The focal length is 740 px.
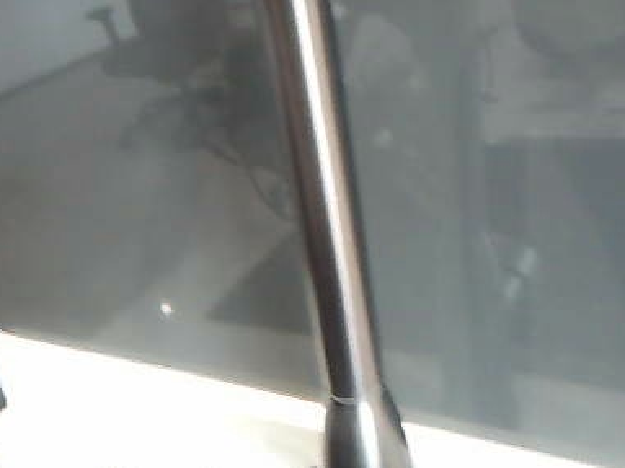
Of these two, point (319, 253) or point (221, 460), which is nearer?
point (319, 253)

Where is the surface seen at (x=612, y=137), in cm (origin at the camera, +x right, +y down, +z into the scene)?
(11.3, -3.6, 27.7)

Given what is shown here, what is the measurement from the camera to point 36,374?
0.54m

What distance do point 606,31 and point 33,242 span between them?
0.37 m

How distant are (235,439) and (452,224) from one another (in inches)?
8.24

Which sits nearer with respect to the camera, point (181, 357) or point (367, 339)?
point (367, 339)

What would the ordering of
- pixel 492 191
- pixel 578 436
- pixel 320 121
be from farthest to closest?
1. pixel 578 436
2. pixel 492 191
3. pixel 320 121

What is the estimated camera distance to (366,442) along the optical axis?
0.30 meters

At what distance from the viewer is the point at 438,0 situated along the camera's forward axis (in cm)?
28.3

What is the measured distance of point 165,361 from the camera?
48.3 cm

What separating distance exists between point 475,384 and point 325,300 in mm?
131

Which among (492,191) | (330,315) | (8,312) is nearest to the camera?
(330,315)

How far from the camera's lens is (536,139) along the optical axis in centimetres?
29.1

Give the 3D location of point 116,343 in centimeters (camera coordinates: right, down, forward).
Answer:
(-12.9, 7.2, 49.9)

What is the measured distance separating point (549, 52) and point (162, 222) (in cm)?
23.5

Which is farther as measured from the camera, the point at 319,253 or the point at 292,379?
the point at 292,379

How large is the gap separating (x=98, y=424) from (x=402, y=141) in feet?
1.06

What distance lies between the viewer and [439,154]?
1.033 ft

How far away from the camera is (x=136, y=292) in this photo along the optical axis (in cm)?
46.1

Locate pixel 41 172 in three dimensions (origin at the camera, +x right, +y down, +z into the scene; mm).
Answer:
(-161, -37, 448)

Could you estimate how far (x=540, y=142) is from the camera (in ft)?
0.96

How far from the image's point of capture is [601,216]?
29.5 cm

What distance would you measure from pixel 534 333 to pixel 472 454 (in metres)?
0.08
